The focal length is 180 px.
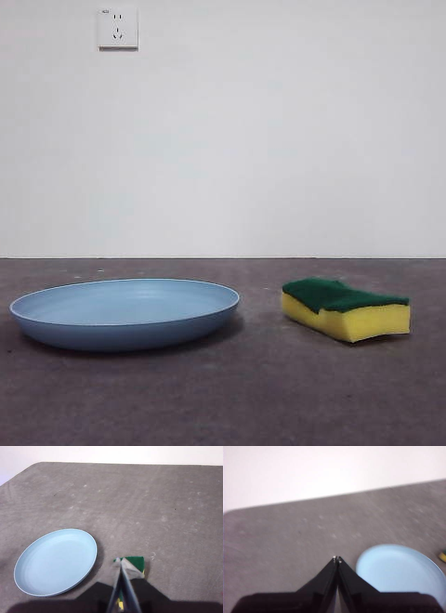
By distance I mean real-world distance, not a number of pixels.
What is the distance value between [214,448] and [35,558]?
27.20 inches

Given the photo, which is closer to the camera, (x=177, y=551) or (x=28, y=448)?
(x=177, y=551)

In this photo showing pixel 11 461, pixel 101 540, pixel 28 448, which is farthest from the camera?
pixel 11 461

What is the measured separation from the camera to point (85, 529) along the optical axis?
54.9cm

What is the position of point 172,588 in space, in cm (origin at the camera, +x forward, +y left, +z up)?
(36.8, -12.3, -11.9)

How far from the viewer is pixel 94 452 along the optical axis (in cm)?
85.3

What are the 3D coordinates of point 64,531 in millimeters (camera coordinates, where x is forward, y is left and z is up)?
(530, 133, -6)

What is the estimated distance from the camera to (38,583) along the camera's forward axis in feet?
1.426

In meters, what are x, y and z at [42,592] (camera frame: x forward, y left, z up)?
(0.411, 0.148, -0.138)

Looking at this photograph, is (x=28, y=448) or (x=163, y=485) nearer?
(x=163, y=485)

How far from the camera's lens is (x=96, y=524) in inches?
21.90

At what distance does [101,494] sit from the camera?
0.671 meters

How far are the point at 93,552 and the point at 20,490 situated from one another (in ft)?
1.753

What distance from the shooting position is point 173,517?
51.7 cm

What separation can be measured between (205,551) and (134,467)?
1.630 ft

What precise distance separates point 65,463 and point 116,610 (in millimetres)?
827

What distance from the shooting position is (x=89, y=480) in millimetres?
769

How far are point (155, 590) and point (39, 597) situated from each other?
39.1 cm

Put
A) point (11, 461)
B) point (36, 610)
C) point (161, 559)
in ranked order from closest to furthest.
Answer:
point (36, 610) < point (161, 559) < point (11, 461)

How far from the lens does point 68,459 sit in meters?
0.938

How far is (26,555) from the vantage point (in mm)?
494

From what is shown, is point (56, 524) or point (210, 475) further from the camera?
point (210, 475)

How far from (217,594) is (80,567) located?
0.292 meters
